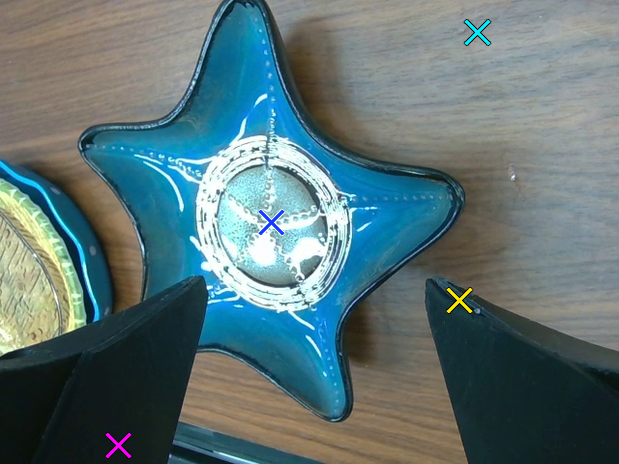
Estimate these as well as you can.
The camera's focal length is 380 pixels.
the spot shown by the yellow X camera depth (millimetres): 115
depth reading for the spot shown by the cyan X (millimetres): 171
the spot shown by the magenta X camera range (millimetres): 85
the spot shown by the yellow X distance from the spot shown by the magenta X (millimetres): 97
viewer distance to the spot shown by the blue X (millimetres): 227
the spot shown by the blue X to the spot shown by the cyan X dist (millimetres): 142
